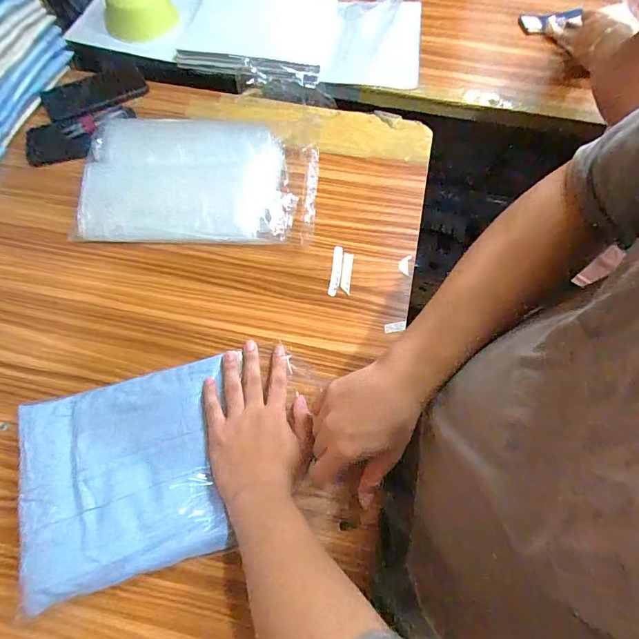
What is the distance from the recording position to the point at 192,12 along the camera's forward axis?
836 millimetres

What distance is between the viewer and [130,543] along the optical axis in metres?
0.408

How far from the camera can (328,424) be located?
402mm

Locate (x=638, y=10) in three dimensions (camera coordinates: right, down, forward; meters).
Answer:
(0.316, -0.306, 0.409)

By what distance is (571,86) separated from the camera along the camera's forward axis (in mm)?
715

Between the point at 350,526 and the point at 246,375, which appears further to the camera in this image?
the point at 246,375

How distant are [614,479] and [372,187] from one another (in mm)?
522

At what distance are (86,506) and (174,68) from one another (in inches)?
27.67

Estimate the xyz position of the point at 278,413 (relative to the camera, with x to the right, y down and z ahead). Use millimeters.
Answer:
(-46, 107, 467)

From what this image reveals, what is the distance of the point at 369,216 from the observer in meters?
0.610

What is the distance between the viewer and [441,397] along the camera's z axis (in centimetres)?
39.2

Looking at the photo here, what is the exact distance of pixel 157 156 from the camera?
0.582 m

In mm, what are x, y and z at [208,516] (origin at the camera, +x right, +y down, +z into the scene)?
(-114, 202, 423)

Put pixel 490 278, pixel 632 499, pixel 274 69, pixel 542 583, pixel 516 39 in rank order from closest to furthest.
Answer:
pixel 632 499
pixel 542 583
pixel 490 278
pixel 274 69
pixel 516 39

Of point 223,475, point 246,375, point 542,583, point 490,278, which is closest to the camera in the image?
point 542,583

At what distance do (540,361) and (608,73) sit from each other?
1.350 feet

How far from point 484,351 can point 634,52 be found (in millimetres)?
390

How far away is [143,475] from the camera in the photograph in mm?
431

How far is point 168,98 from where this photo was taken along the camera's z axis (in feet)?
2.278

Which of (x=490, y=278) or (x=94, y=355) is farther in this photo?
(x=94, y=355)

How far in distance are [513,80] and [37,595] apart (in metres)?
0.972

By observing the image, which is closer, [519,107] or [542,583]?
[542,583]

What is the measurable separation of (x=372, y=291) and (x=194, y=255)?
0.253 metres
